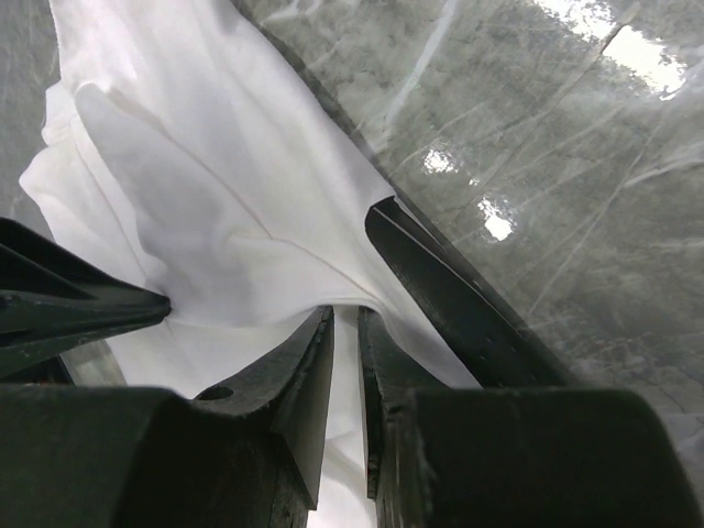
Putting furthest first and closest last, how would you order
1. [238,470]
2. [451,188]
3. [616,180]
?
[451,188] → [616,180] → [238,470]

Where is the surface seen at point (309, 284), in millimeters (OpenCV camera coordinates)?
(-19, 8, 160)

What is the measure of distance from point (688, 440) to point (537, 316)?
4.3cm

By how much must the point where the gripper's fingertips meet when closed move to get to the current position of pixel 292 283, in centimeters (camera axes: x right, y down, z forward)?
(-2.1, -1.0, 1.6)

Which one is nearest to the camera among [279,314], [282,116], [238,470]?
[238,470]

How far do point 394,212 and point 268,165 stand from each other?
0.192 feet

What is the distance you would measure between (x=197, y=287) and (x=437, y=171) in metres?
0.129

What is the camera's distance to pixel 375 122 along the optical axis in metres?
0.135

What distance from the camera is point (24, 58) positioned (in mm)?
317

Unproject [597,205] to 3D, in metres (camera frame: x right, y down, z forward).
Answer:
(0.056, -0.013, 0.101)

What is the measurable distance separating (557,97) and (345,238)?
73 millimetres

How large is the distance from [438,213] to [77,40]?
22.0cm

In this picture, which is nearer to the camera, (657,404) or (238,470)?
(238,470)

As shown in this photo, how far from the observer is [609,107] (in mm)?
95

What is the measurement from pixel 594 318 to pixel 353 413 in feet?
0.301

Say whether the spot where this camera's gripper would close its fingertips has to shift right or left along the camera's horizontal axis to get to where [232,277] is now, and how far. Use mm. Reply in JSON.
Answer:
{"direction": "left", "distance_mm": 49}

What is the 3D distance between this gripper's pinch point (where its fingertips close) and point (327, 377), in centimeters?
2.7

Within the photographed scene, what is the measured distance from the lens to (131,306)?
196mm

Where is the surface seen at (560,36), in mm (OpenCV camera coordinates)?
(45, -51, 97)

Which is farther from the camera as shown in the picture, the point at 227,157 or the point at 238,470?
the point at 227,157

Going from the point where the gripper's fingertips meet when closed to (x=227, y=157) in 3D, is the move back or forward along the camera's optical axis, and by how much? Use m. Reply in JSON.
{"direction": "forward", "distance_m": 0.027}

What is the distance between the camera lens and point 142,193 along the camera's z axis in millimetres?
207

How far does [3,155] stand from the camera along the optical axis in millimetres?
419

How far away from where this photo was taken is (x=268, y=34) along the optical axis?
154 mm

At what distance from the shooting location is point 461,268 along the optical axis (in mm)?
128

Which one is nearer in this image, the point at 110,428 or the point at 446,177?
the point at 110,428

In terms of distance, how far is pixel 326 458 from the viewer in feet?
0.578
